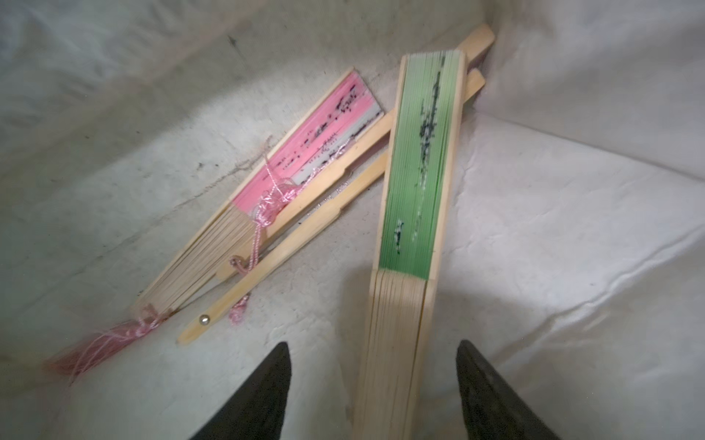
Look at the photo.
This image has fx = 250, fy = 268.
[request] If a robot used the plain fan at x=306, y=231's position as its estimate of where the green fan at x=420, y=171 is, which way would that estimate be off in the image, left or right?
[reply] left
[request] In image coordinates where y increases downward, which object has the smaller y value: the slanted pink fan at x=306, y=151 or the plain fan at x=306, y=231?
[reply] the slanted pink fan
[request] Which one, the green fan at x=420, y=171 or the plain fan at x=306, y=231, is not the rightmost of the two?
[reply] the plain fan
